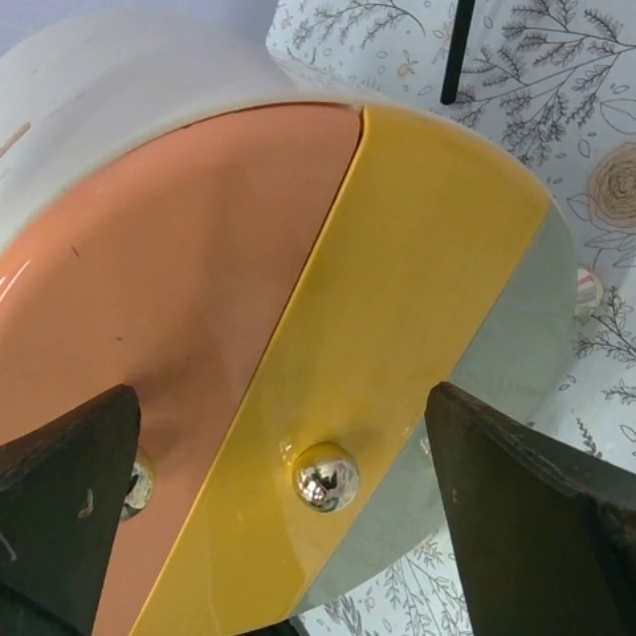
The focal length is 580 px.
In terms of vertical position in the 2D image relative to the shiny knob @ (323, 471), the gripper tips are further up.
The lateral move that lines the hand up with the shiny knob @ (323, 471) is 0.013 m to the right.
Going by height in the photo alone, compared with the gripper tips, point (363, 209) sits higher.
